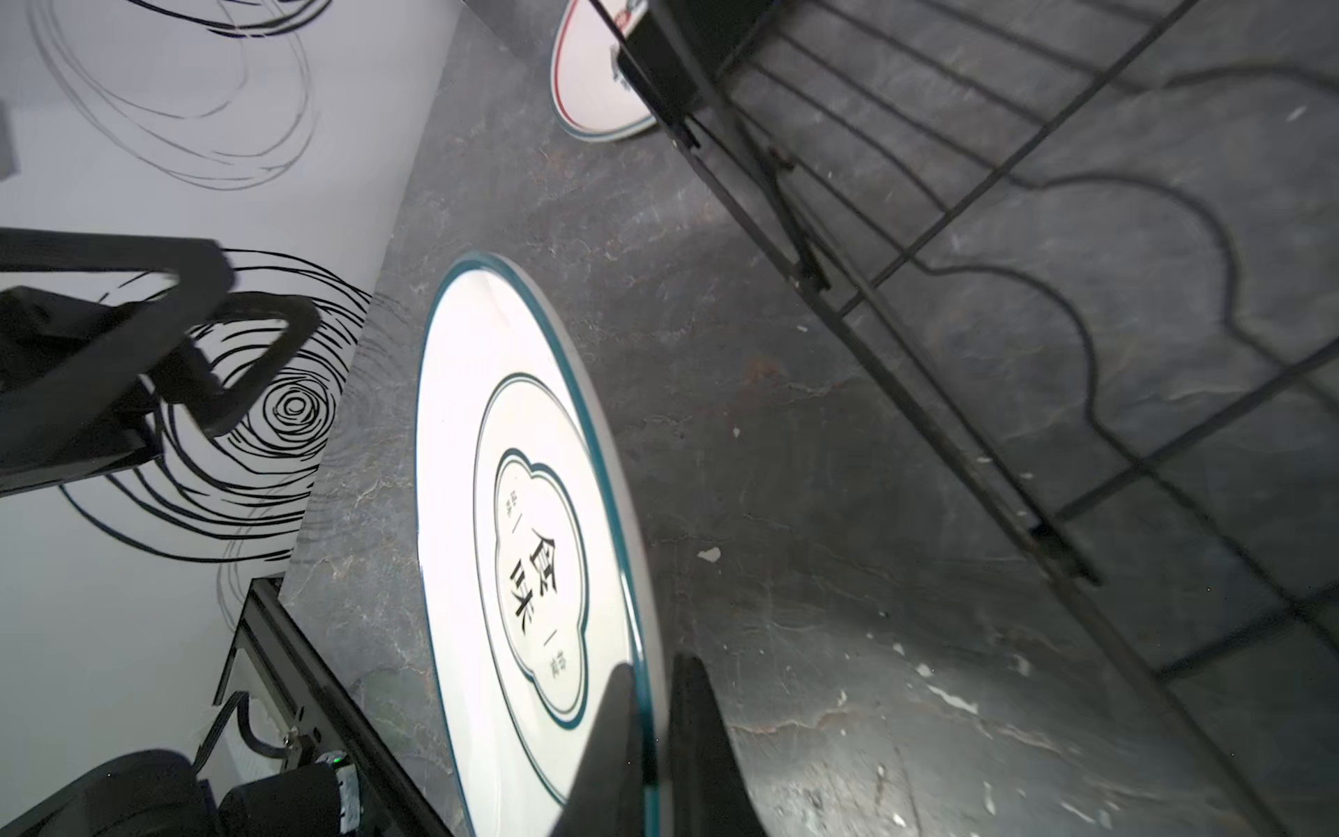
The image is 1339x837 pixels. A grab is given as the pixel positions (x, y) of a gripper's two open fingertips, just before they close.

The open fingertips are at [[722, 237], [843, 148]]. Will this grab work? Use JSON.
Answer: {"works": true}

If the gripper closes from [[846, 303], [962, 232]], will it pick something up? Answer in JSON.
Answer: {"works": false, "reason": "misses"}

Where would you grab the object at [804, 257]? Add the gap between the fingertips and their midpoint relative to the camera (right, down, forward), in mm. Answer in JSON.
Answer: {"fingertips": [[744, 230], [814, 167]], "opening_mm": 29, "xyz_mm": [43, -70, 163]}

